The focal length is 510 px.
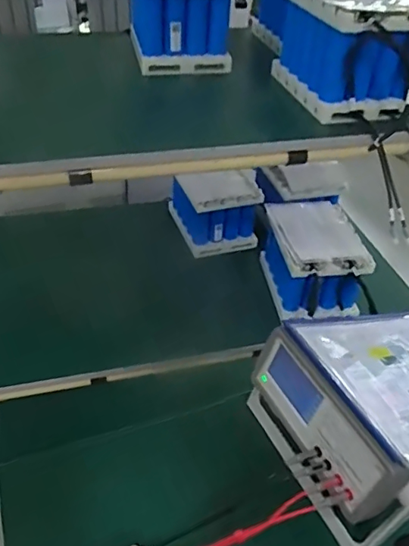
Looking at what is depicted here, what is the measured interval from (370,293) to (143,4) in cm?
68.4

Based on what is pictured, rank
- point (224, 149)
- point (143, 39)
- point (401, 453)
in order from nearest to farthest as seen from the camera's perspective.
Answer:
point (401, 453) → point (224, 149) → point (143, 39)

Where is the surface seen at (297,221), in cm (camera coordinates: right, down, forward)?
(20.8, -11.5, 115.1)

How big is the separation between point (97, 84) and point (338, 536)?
3.545 ft

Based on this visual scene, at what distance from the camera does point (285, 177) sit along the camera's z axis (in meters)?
1.235

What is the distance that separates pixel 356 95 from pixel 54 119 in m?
0.762

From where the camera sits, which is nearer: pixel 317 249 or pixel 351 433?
pixel 351 433

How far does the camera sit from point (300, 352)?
0.643 m

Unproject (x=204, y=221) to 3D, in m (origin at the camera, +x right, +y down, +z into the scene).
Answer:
(-0.001, -0.122, 1.218)

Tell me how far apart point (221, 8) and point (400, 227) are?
488mm

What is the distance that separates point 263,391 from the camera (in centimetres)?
70.9

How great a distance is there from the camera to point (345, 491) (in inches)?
23.10

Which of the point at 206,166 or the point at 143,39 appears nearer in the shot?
the point at 206,166

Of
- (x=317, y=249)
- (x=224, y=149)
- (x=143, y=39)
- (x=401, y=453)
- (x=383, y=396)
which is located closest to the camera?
(x=401, y=453)

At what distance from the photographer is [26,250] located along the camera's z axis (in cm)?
139.3

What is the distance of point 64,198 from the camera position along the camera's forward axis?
60.19 inches

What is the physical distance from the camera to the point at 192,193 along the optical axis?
3.763ft

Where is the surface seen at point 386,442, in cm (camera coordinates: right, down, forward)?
(19.5, 18.2, 54.9)

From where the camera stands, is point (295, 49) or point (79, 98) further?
point (79, 98)

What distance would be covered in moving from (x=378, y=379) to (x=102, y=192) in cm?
114.4

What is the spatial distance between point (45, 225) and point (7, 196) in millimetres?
131

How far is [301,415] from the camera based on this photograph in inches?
25.42

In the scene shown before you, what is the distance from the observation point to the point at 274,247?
117.3 centimetres
